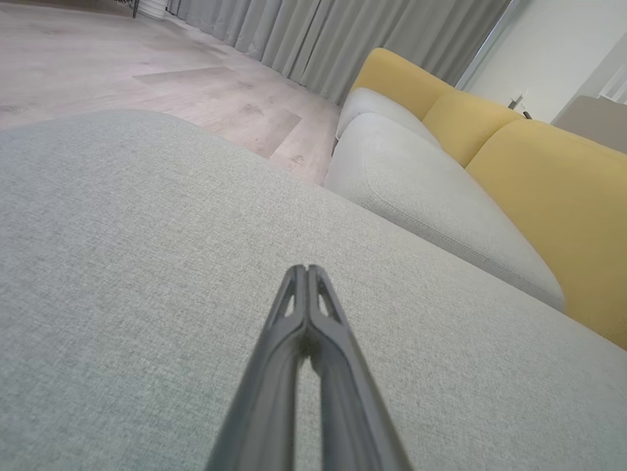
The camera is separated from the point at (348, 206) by 0.41 metres.
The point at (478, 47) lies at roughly 3.16 metres from the camera.
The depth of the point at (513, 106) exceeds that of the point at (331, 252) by 1.80 metres.
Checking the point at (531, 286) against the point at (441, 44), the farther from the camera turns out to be the point at (441, 44).
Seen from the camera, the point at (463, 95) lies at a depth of 2.16 metres.
